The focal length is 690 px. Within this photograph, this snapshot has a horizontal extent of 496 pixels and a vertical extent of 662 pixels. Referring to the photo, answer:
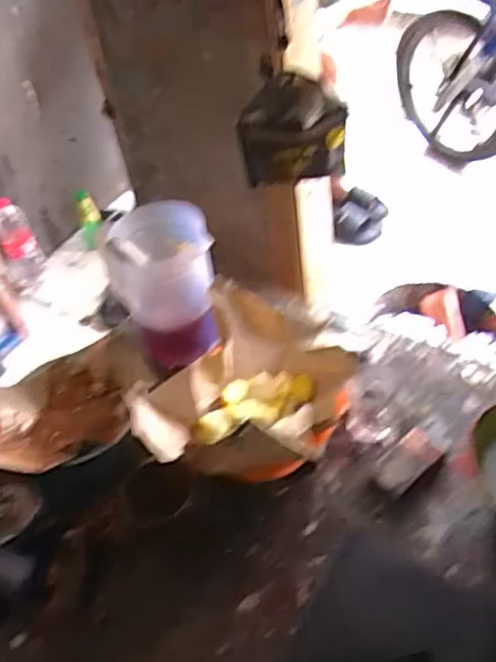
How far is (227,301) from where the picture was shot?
1014 millimetres

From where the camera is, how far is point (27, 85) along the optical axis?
2193 mm

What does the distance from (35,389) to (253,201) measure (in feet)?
1.49

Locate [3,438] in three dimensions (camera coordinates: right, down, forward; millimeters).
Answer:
(-338, 144, 983)

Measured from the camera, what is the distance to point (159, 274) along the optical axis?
0.92 metres

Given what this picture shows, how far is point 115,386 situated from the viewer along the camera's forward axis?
3.478 ft

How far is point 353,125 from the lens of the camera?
278.9 centimetres

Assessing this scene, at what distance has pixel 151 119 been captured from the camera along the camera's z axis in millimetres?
1160

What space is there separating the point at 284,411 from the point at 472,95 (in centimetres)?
189.7

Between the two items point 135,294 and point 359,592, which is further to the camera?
point 135,294

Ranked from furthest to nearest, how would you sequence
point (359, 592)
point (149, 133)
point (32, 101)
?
point (32, 101), point (149, 133), point (359, 592)

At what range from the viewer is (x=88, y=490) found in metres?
0.96

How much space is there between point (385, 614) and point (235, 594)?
16.9cm

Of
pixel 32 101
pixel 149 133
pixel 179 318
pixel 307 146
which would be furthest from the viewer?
pixel 32 101

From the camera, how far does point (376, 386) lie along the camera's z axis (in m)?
0.95

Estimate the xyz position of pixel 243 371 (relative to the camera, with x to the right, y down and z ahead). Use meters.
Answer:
(-0.006, 0.054, 0.999)

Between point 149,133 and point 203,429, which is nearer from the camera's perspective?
point 203,429

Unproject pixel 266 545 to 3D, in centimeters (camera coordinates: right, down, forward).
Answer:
(2.4, 25.4, 85.6)

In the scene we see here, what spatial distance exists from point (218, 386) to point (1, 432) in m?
0.31

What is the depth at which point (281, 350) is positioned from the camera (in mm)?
1005

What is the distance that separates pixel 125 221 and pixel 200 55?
27.0cm

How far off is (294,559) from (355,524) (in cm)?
8.5
